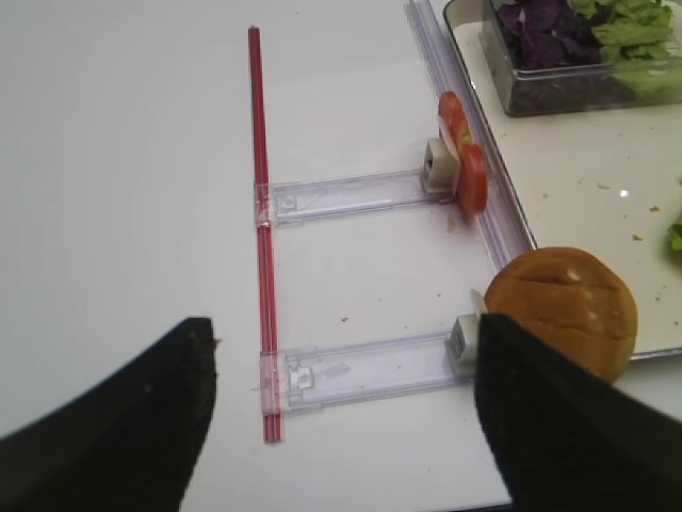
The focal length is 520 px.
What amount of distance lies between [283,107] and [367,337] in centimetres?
22.7

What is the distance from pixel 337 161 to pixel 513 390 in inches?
13.64

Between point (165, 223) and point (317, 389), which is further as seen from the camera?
point (165, 223)

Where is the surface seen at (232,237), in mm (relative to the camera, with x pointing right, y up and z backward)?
(-81, -4, -389)

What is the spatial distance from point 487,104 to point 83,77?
1.212 ft

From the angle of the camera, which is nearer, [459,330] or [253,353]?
[459,330]

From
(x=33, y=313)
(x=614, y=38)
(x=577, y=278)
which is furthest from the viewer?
(x=614, y=38)

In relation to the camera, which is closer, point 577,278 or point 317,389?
point 577,278

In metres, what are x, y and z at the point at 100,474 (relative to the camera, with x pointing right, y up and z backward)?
(-0.031, -0.031, -0.068)

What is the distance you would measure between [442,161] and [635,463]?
31.4cm

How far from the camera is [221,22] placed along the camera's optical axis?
0.523 meters

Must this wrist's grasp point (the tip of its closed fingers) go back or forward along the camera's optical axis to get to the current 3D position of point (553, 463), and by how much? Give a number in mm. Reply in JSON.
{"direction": "back", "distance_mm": 41}

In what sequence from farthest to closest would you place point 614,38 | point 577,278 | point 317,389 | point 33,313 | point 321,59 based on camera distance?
point 321,59
point 614,38
point 33,313
point 317,389
point 577,278

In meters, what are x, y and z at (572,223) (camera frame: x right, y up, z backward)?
(0.167, 0.006, -0.380)

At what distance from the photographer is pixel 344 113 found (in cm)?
45.7

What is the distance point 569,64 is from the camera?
42.8cm

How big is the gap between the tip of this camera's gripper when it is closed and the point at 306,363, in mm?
221

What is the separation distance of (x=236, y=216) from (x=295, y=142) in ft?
0.282

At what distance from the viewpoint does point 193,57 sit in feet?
1.635

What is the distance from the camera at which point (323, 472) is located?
298 millimetres

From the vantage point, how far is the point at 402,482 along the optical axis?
29.4 centimetres

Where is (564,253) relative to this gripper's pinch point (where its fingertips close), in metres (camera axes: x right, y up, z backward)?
(0.123, 0.016, -0.173)

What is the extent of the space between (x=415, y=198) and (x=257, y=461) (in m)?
0.214

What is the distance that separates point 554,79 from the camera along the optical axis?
407 mm

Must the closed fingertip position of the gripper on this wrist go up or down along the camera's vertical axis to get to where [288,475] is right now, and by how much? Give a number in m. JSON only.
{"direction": "down", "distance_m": 0.110}

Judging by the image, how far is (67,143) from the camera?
44.7 centimetres

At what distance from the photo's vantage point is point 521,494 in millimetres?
94
